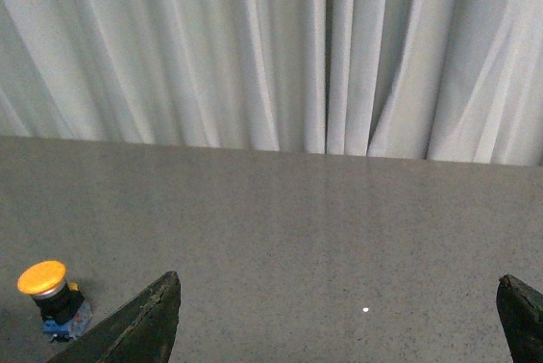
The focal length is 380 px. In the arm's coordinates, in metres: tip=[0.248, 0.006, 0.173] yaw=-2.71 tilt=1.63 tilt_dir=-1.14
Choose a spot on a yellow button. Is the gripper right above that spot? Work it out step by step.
Yellow button: pixel (51, 296)
Spot straight below the gripper: below the image
Offset right in the image: about -0.232 m
Offset up in the image: about 0.170 m
Image right, in the arm's axes = (cos(yaw), sin(yaw)) = (cos(-2.71), sin(-2.71)) = (-0.908, -0.418)
Image up, in the arm's axes = (-sin(yaw), cos(yaw)) = (0.418, -0.908)
Move = offset right * image right + offset up * image up = -0.232 * (-0.908, -0.418) + 0.170 * (0.418, -0.908) = (0.282, -0.057) m
Goal = tip + move = (0.248, 0.006) + (0.282, -0.057) = (0.530, -0.051) m
Distance to move = sqrt(0.282^2 + (-0.057)^2) = 0.288 m
Lined up (within 0.02 m)? 0.288 >= 0.02, so no
